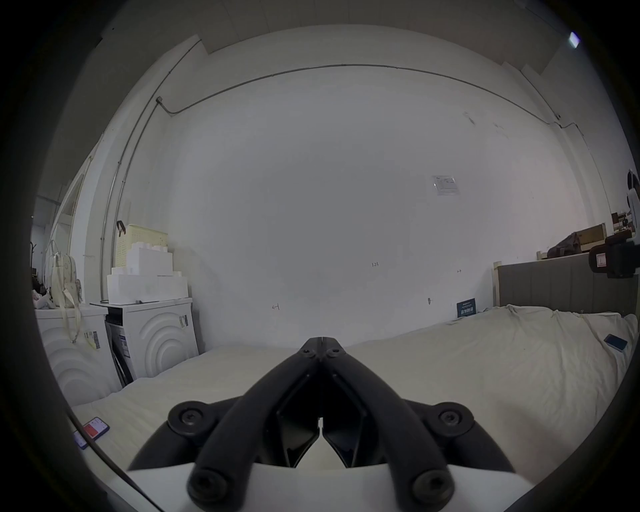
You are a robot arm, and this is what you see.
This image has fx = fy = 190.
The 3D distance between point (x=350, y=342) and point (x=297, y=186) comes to forty-two inches.
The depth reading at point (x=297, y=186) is forty-eight inches.
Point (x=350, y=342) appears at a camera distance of forty-two inches.
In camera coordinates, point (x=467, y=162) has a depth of forty-five inches.
